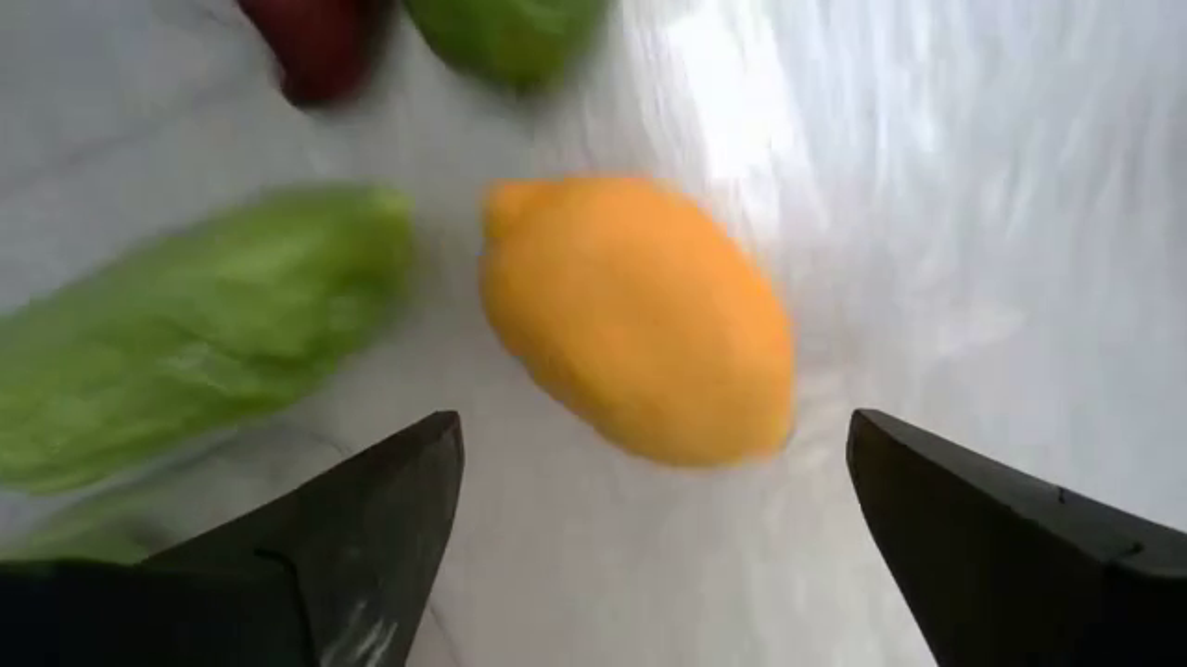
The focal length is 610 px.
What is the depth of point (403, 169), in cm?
16.8
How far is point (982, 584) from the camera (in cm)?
7.5
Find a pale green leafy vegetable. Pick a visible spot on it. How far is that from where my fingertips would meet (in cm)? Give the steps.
Where the fingertips would meet: pixel (660, 441), depth ≈ 10.9 cm
Pale green leafy vegetable: pixel (188, 334), depth ≈ 12.5 cm
Forward = object depth − fingertip depth = 12.5 − 10.9 = 1.6 cm
Right of the fingertips ≈ -9.7 cm
Down from the fingertips ≈ -1.9 cm
Straight-line distance = √(forward² + right² + down²) = √(1.6² + (-9.7)² + (-1.9)²) = 10.0 cm
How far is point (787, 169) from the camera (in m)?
0.161
